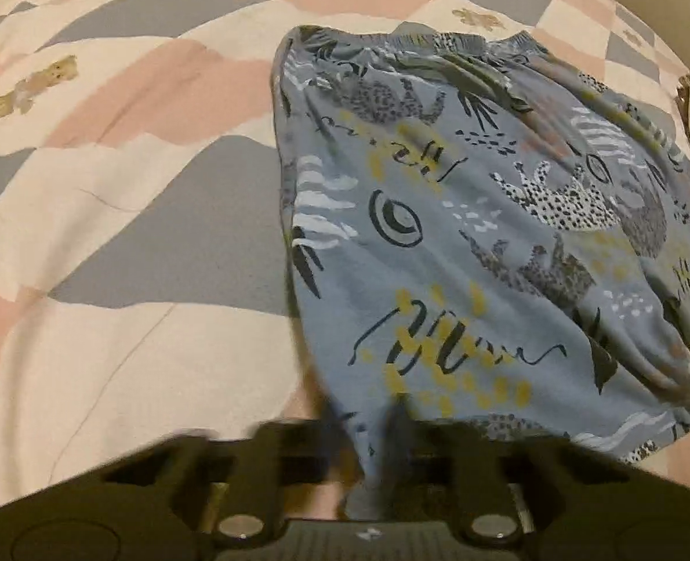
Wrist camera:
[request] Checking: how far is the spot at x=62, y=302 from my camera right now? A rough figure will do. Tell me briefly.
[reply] 6 inches, roughly.
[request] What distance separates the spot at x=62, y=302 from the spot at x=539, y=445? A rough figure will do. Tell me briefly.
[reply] The distance is about 7 inches.
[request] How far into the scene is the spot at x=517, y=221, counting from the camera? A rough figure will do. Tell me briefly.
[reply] The camera is 10 inches from the spot at x=517, y=221.
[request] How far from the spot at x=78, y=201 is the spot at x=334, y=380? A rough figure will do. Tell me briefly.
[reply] It's about 6 inches.
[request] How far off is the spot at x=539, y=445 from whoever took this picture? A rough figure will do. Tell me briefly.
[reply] Depth: 3 inches.
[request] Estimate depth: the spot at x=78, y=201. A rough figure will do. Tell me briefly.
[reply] Its depth is about 8 inches.
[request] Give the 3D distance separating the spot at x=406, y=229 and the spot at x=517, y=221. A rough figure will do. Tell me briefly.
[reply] I'd say 3 inches.
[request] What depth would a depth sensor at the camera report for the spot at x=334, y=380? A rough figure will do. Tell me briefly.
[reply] The spot at x=334, y=380 sits about 6 inches away.
